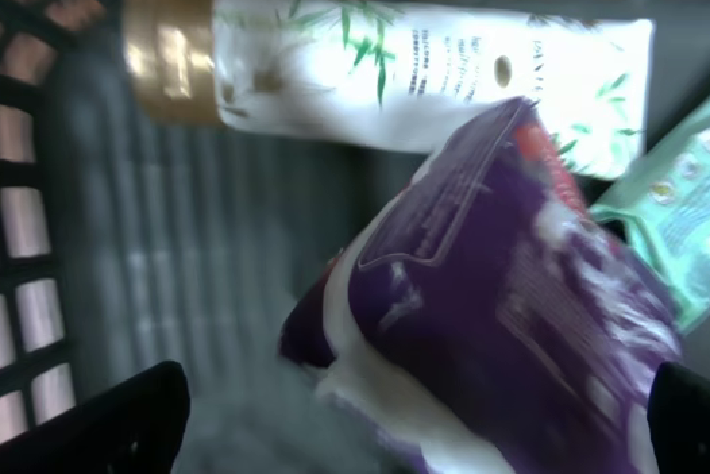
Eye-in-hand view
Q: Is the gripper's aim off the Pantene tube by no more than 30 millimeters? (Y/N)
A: N
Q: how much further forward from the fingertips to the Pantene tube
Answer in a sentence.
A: The approach depth from the fingertips to the Pantene tube is about 91 millimeters.
